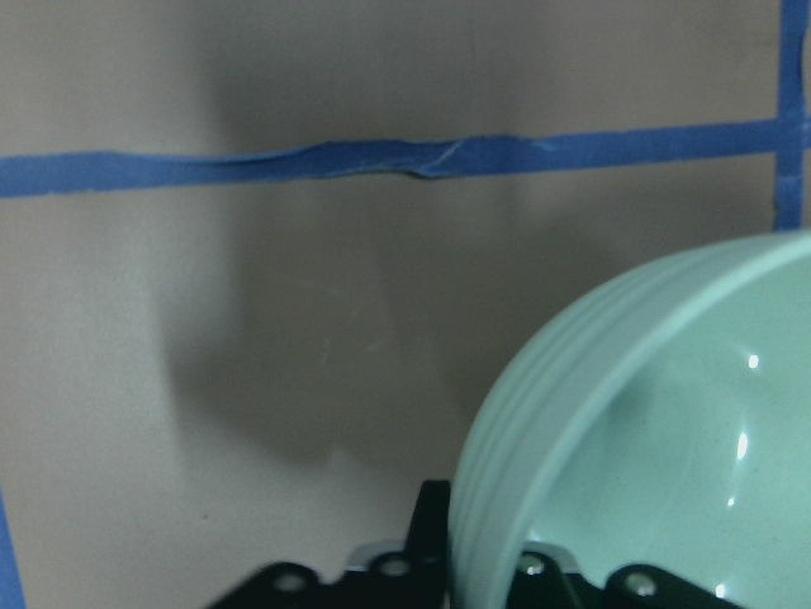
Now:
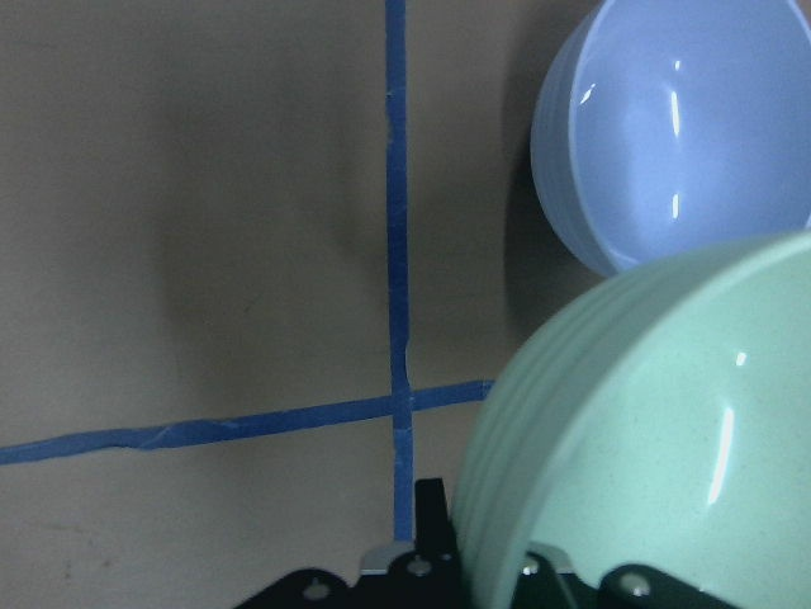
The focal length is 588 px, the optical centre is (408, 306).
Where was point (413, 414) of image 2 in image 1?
[806, 153]
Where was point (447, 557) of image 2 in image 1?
on the gripper
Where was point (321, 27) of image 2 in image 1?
out of view
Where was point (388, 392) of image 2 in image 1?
[772, 114]
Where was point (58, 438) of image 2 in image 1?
[311, 149]
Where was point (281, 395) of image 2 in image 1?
[619, 105]
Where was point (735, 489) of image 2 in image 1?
out of view
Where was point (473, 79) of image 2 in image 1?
out of view
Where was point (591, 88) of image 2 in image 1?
out of view
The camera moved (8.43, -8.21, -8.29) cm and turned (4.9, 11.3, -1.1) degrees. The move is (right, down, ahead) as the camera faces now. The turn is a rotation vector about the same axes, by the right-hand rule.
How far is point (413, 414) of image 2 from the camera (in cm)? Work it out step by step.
Same point in image 1: (806, 153)
Lens distortion: small
Corrected for the turn = (806, 153) rotated by (-4.9, -11.3, 1.1) degrees = (652, 224)
Shift in x = 652 − 413 = 239 px
Pixels from centre = 652 − 408 = 244 px
Depth = (focal length × move right − pixels from centre × move ahead) ÷ shift = (588 × 8.43 − 244 × (-8.29)) ÷ 239 = (4956.84 − (-2022.76)) ÷ 239 = 6979.6 ÷ 239 = 29.2 cm
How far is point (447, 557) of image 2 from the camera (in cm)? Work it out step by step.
Same point in image 1: it moves with the camera, so can't triangulate
Depth ≈ 11.9 cm
